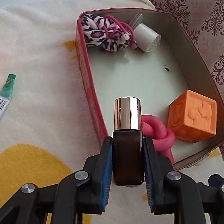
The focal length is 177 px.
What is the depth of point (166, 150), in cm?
21.9
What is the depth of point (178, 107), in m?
0.243
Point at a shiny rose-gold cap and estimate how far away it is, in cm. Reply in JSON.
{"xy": [127, 114], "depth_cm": 12.4}
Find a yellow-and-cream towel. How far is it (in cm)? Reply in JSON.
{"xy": [34, 123], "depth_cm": 20.8}
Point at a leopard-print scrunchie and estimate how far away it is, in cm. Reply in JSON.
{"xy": [103, 33], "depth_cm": 24.3}
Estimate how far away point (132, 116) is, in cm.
12.3
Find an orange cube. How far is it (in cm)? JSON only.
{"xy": [193, 116], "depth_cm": 21.7}
